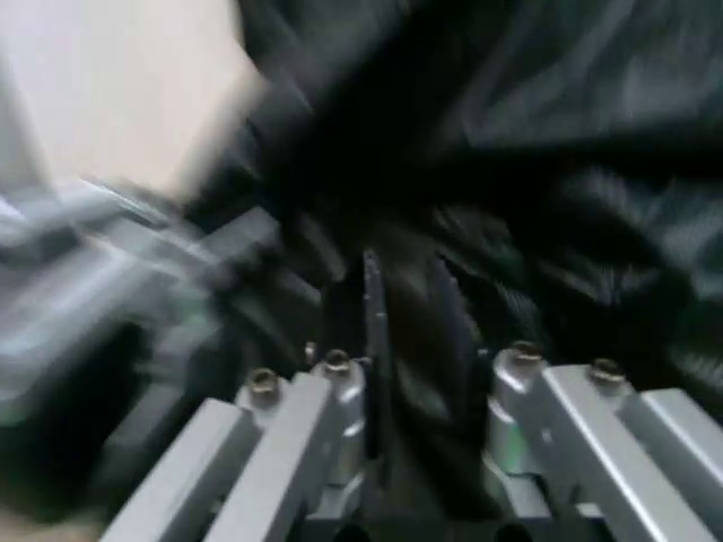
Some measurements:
The spot at pixel <79, 101> vs the spot at pixel <259, 28>: how much deeper into the scene is the first?
That's about 0.121 m.

Can you tell how far the spot at pixel <73, 134> is from the camera?
It's roughly 0.557 m from the lens.

How far back from the lens is the spot at pixel <180, 29>?
I'd say 0.456 m.

Does the spot at pixel <191, 158> fall at a range of less than 0.2 m from the camera? True or false?
false

